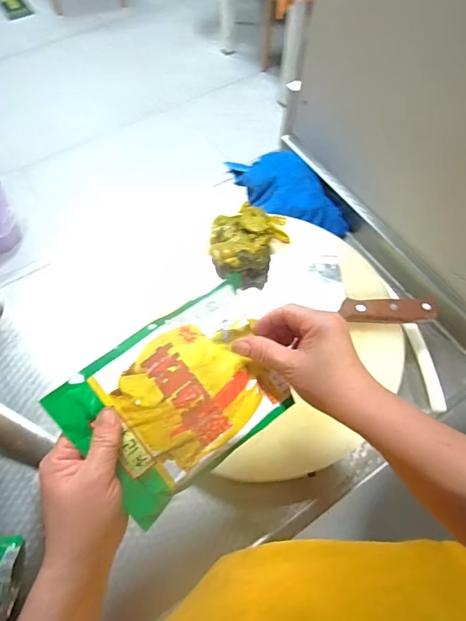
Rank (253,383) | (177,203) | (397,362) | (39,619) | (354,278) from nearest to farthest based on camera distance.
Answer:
(39,619), (253,383), (397,362), (354,278), (177,203)

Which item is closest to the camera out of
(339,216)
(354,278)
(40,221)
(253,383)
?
(253,383)

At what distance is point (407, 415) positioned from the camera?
1.143ft

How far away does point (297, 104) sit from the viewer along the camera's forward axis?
684 mm

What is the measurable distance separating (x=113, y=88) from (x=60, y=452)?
2362 millimetres

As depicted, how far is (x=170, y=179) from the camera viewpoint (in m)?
2.316

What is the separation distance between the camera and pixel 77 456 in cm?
33.8

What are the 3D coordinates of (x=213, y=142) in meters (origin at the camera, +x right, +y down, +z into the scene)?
(-0.103, -0.879, 2.256)

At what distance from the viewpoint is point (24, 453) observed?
386mm

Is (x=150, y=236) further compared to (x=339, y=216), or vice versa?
(x=150, y=236)

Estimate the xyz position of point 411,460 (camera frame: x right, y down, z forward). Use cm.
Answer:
(14.0, 11.8, 33.8)

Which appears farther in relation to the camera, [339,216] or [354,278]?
[339,216]

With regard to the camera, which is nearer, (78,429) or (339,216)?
(78,429)

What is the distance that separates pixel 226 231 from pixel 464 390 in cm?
39.5

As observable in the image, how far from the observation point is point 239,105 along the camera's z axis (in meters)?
2.218

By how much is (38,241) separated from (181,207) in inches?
29.89

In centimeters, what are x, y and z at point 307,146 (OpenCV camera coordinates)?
(12.3, -27.0, 70.8)

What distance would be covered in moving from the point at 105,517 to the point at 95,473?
0.104 ft

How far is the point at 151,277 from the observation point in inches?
32.03

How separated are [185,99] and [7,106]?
87.2 cm

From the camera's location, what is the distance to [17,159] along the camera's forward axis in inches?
83.04

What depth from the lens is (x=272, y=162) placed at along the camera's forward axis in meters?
0.685

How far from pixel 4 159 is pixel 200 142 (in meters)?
0.956
